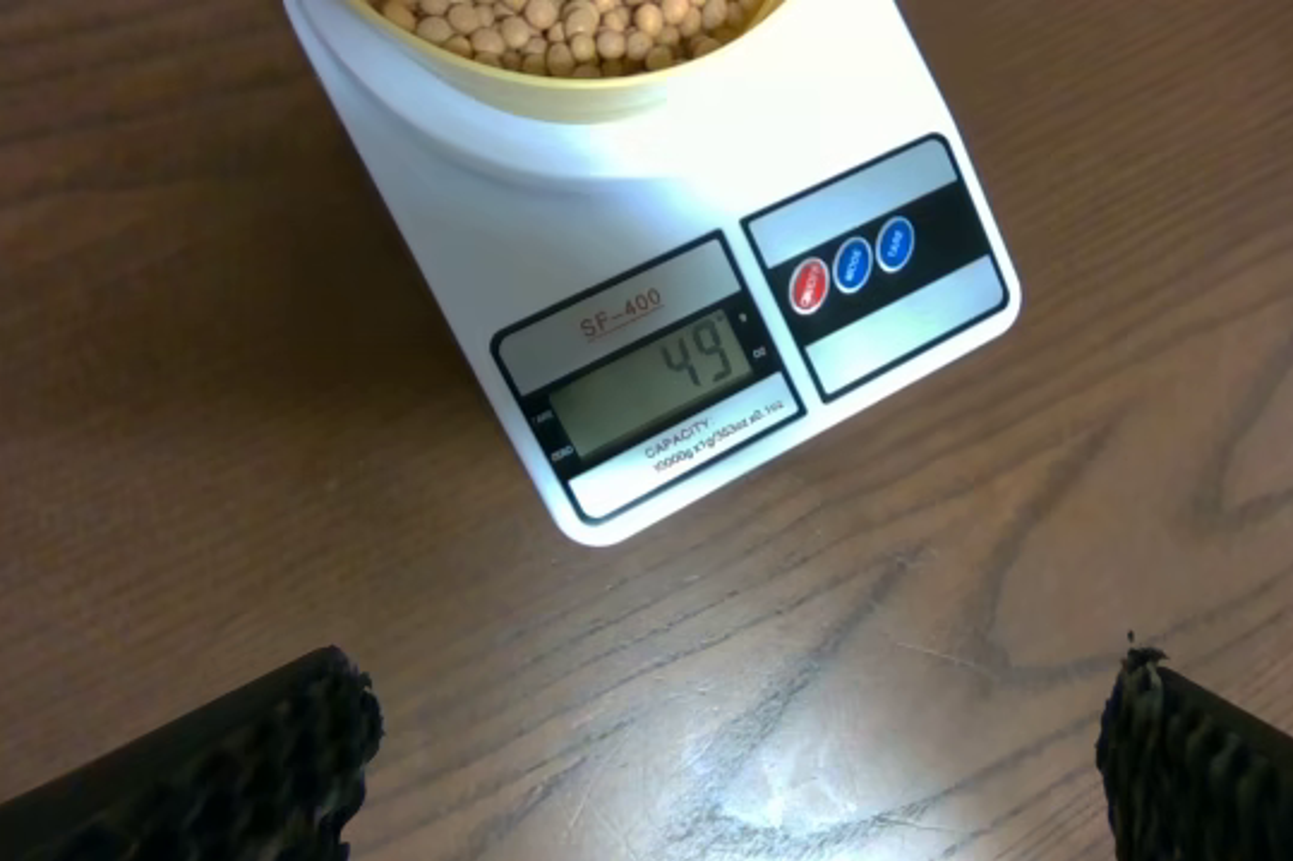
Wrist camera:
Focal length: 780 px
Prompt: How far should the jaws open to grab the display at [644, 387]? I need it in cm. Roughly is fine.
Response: 2

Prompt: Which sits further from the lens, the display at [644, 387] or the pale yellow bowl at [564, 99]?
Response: display

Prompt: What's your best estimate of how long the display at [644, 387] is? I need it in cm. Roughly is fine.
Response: 5

